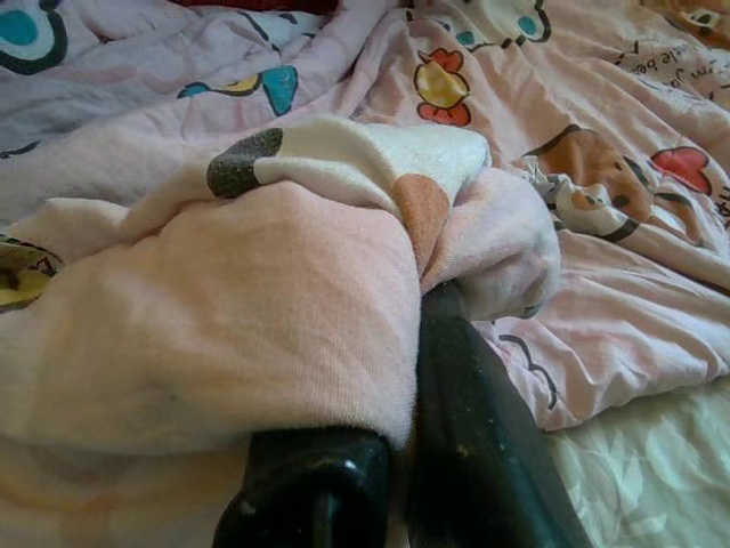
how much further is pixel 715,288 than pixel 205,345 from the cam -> approx. 13.1 inches
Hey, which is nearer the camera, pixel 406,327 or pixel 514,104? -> pixel 406,327
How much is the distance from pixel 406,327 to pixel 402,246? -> approx. 0.5 inches
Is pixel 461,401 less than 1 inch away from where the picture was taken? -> no
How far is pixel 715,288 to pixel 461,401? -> approx. 17.6 inches
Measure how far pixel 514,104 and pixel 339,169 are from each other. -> approx. 20.1 inches
